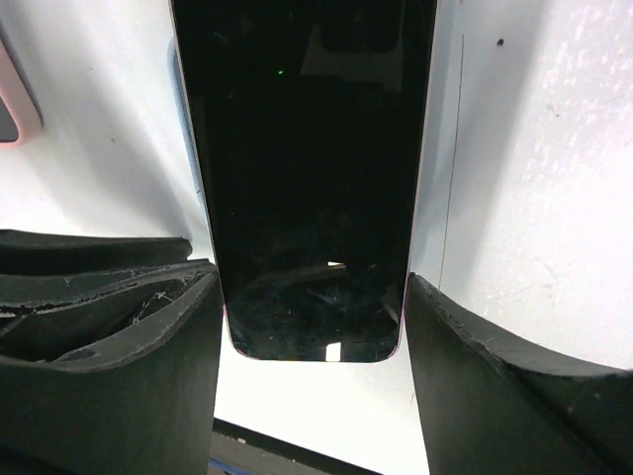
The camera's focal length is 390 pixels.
Of the spot at (570, 326) and the spot at (359, 269), the one with the larger depth is the spot at (570, 326).
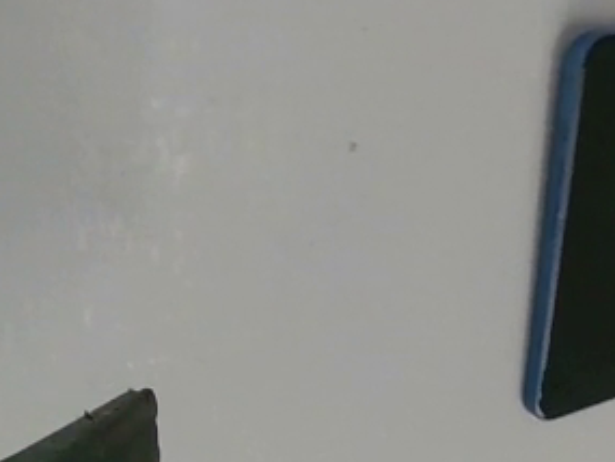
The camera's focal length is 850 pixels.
Of the spot at (408, 368) and the spot at (219, 152), the one with the larger depth is the spot at (408, 368).
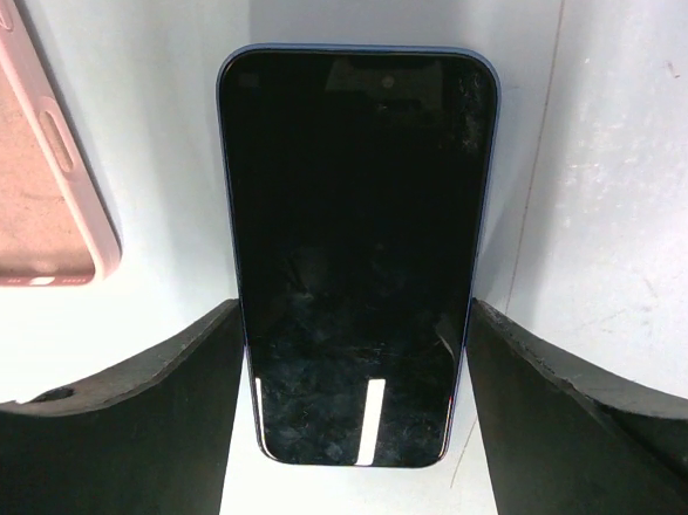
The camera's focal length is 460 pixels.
Of the spot at (354, 261) and the spot at (82, 306), the one with the larger depth is the spot at (82, 306).
